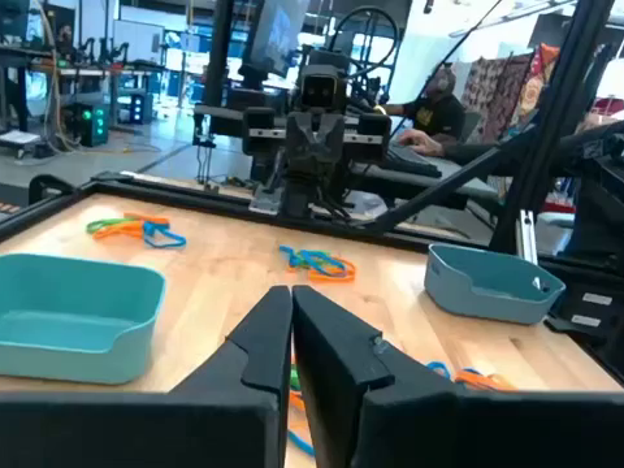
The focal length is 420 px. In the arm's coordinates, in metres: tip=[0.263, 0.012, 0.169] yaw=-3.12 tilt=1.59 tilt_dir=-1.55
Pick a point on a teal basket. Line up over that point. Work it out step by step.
Teal basket: pixel (53, 313)
Going straight down, the gripper lands: below the image
Offset right in the image ≈ -0.171 m
Offset up in the image ≈ 0.248 m
Image right, in the arm's axes = (cos(yaw), sin(yaw)) = (cos(-3.12), sin(-3.12)) = (-1.000, -0.022)
Image up, in the arm's axes = (-sin(yaw), cos(yaw)) = (0.022, -1.000)
Move = offset right · image right + offset up · image up = -0.171 · (-1.000, -0.022) + 0.248 · (0.022, -1.000) = (0.176, -0.244) m
Goal = tip + move = (0.263, 0.012) + (0.176, -0.244) = (0.439, -0.232) m
Length of the move = √(0.176² + (-0.244)²) = 0.301 m
Lined up before the move (within 0.02 m)? 0.301 ≥ 0.02, so no
